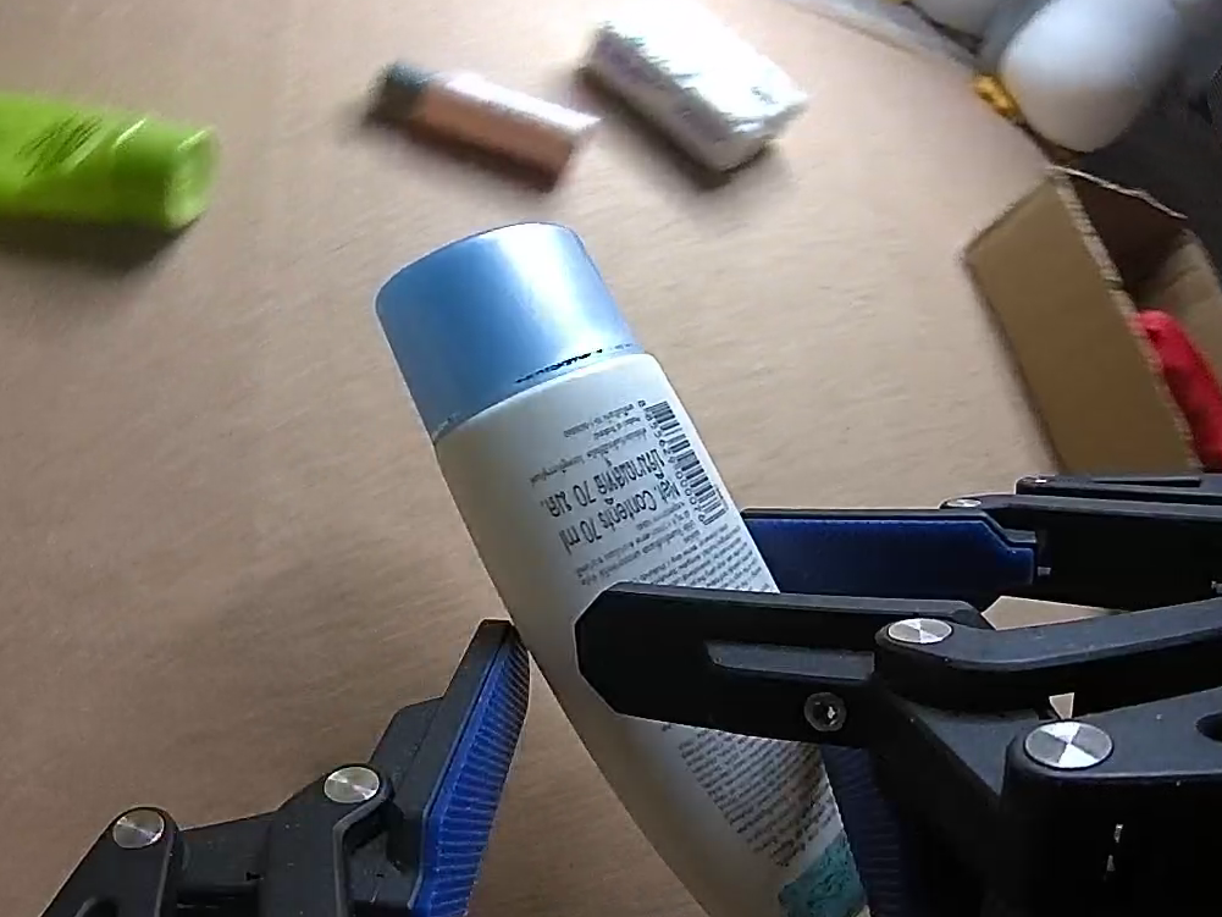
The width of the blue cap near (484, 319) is 3.6 centimeters.
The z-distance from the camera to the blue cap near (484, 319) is 11.0 centimeters.
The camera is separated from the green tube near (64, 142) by 14.7 centimeters.
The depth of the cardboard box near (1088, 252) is 26.0 centimeters.
